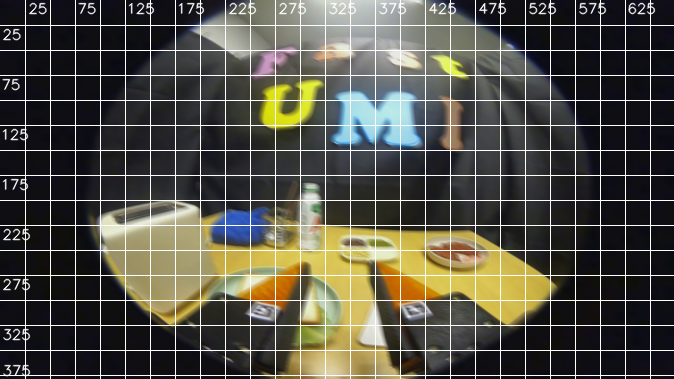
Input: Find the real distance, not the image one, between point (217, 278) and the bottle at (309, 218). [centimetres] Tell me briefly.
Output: 28.8 cm
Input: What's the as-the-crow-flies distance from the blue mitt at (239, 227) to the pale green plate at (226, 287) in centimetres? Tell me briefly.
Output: Roughly 24.7 cm.
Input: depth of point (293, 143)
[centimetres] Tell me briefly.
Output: It's 68.9 cm away.
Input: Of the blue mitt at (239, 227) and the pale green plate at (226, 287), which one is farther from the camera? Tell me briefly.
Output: The blue mitt is deeper.
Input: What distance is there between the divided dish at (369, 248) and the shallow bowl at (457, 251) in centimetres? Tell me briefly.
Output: They're about 27.5 cm apart.
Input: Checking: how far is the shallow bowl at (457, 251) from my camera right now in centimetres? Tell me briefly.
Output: Looks like 40.9 cm.
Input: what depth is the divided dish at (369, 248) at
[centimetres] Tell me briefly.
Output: That's 46.7 cm.
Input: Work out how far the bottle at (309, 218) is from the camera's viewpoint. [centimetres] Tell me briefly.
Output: 43.5 cm from the camera.
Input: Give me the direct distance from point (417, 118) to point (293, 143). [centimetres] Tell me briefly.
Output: Close to 54.3 cm.
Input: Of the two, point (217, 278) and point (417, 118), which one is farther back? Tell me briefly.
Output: Point (417, 118) is the farther one.
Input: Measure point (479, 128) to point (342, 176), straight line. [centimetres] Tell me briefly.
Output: Estimated: 73.1 cm.
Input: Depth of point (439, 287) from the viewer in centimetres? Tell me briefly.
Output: Around 26.8 cm.
